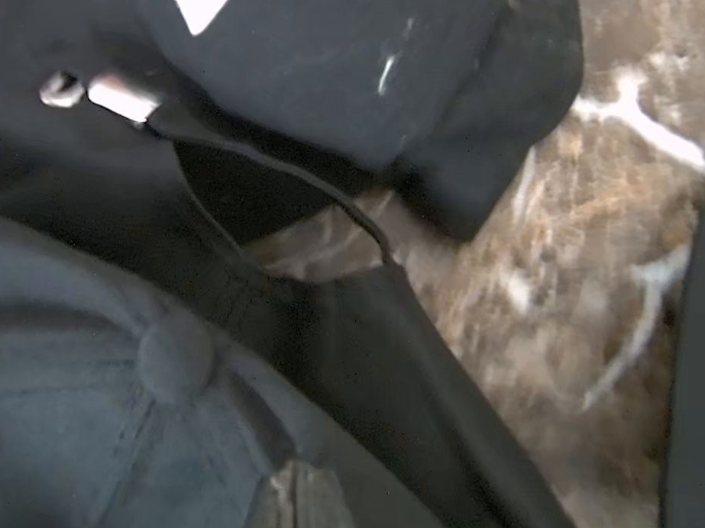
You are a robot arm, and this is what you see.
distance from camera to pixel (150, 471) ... 0.103 meters
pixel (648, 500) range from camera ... 0.180 meters
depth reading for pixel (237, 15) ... 0.149 meters
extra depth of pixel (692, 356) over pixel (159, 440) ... 0.056 meters
